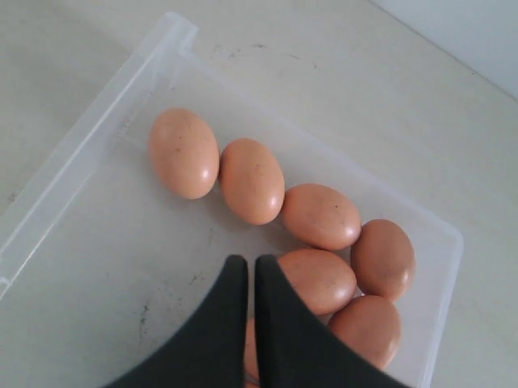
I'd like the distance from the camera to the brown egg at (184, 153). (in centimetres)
About 23.7 cm

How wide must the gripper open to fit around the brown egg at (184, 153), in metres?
About 0.043 m

